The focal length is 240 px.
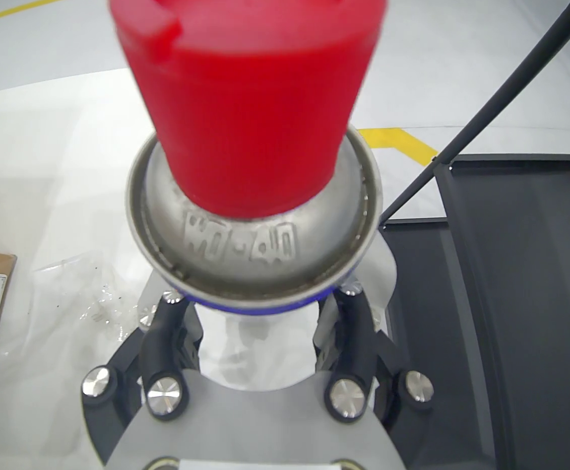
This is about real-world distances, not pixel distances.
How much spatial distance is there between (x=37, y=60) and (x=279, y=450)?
2110mm

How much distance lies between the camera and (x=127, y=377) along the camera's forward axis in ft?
0.230

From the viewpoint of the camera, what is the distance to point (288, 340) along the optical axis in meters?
0.191

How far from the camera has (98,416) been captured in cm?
5.9

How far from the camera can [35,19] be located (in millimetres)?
1286

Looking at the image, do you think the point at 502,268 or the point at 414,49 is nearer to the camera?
the point at 502,268

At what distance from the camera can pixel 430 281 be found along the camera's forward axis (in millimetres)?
797

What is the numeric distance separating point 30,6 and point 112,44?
110.0 cm

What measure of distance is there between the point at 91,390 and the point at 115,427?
1.4cm

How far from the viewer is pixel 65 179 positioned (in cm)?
23.3

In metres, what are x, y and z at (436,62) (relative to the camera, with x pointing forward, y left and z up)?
(1.182, -0.767, 0.870)

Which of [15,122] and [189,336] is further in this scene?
[15,122]

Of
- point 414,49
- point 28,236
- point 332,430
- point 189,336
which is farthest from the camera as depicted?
point 414,49

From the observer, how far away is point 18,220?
0.715 ft

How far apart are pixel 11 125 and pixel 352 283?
43.6 centimetres

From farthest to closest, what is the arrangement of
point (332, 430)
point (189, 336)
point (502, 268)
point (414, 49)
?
1. point (414, 49)
2. point (502, 268)
3. point (189, 336)
4. point (332, 430)

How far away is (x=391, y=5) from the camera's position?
4.368 feet

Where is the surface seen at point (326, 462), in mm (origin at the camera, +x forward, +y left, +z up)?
(49, -9, -48)

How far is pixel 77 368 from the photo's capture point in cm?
18.0

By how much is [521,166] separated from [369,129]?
0.645m

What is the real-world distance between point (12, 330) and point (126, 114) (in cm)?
25.0

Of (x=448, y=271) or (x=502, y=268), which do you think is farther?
(x=448, y=271)

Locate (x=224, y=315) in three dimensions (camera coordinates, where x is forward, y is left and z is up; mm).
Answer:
(196, 51, -67)
